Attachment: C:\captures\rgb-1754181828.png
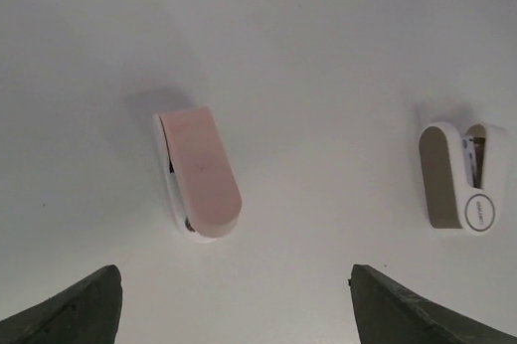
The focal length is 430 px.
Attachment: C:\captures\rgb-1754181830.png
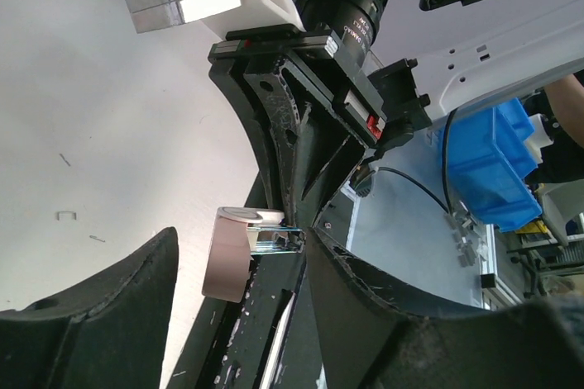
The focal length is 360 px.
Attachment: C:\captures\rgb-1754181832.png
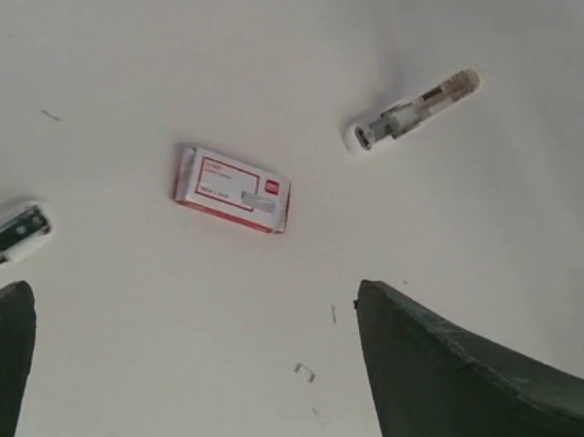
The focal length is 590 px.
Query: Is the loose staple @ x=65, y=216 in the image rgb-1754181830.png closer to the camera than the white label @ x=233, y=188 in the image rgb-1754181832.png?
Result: Yes.
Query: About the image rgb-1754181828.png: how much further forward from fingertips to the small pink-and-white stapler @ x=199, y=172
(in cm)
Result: 5.1 centimetres.
